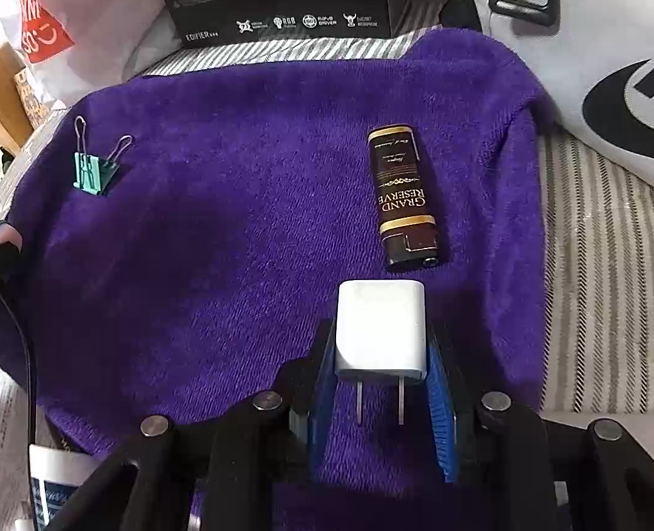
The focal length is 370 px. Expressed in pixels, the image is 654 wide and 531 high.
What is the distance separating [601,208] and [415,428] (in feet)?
0.446

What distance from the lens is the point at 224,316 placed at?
160 millimetres

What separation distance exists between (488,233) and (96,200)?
0.245 metres

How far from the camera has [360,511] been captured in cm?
11.0

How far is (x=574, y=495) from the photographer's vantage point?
5.8cm

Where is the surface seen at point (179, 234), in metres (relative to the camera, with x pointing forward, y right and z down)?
(0.188, -0.079, -0.015)

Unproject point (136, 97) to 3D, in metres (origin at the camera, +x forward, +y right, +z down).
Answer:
(0.231, -0.146, -0.118)

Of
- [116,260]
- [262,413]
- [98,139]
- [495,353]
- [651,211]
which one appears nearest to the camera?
[262,413]

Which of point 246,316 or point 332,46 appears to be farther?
point 332,46

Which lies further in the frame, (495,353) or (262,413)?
(495,353)

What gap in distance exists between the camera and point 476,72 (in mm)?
151

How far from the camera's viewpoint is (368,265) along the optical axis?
15.5 centimetres

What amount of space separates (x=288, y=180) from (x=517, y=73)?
0.124m

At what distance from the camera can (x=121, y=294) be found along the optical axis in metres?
0.180

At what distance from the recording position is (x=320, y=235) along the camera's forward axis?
0.168 metres

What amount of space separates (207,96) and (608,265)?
0.802 ft

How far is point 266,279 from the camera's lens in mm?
163

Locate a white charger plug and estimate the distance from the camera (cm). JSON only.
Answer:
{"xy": [381, 330], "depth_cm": 10.8}
